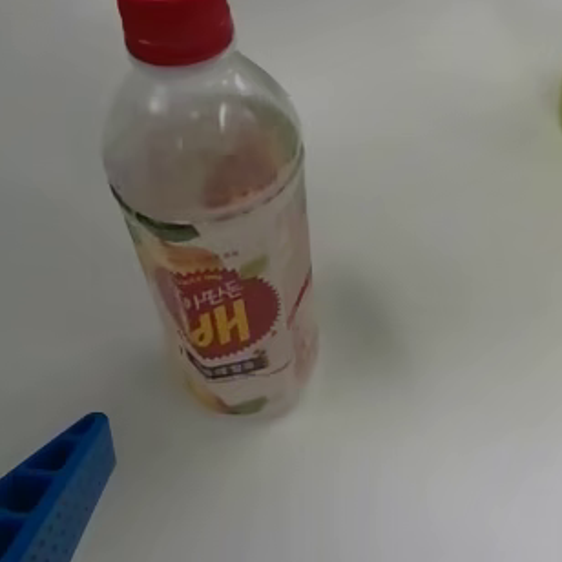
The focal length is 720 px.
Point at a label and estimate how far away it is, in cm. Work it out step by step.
Pixel: (239, 312)
Edge pixels: (158, 307), (311, 281)
Apparent size = sqrt((311 - 158)^2 + (307 - 281)^2) = 155 px
Real size: about 6.3 cm
Distance from the camera = focal length * real size / apparent size = 720 * 6.3 / 155 = 29.3 cm
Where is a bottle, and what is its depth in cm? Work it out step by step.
Pixel: (203, 163)
Edge pixels: (112, 189), (301, 175)
Apparent size = sqrt((301 - 112)^2 + (189 - 175)^2) = 190 px
Real size: about 6.2 cm
Distance from the camera = focal length * real size / apparent size = 720 * 6.2 / 190 = 23.5 cm
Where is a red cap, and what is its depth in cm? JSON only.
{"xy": [176, 4], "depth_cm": 19.2}
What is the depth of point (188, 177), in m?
0.219
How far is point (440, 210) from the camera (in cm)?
43.0
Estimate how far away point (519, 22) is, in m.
0.566
